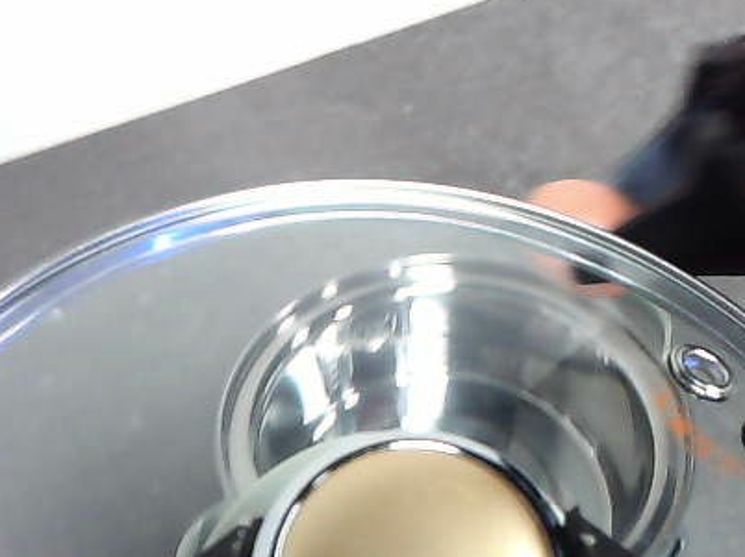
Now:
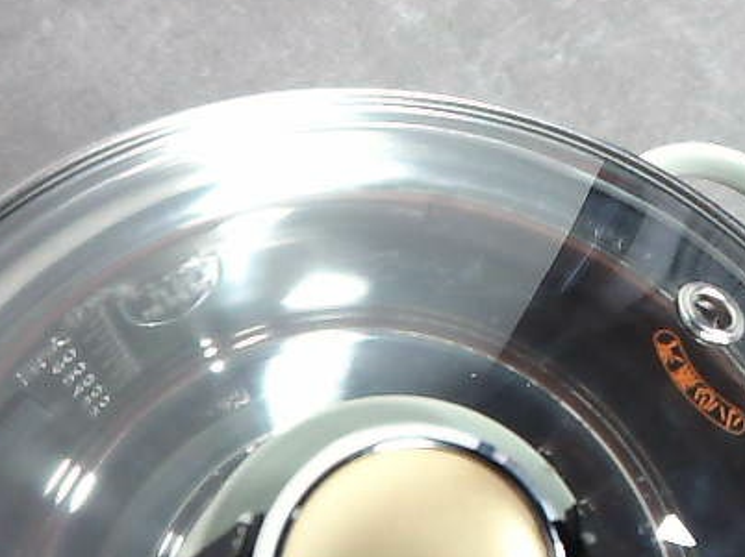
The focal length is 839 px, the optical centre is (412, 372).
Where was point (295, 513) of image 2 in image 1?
moved
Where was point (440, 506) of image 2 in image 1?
moved
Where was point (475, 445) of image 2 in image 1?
moved
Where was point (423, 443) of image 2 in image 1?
moved
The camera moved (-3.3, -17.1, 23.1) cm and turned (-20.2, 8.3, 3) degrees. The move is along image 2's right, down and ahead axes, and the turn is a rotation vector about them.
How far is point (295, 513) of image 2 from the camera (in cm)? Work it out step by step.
In image 1: it moved, so can't triangulate
Depth ~ 11.2 cm
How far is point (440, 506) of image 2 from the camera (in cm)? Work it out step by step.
In image 1: it moved, so can't triangulate
Depth ~ 11.0 cm
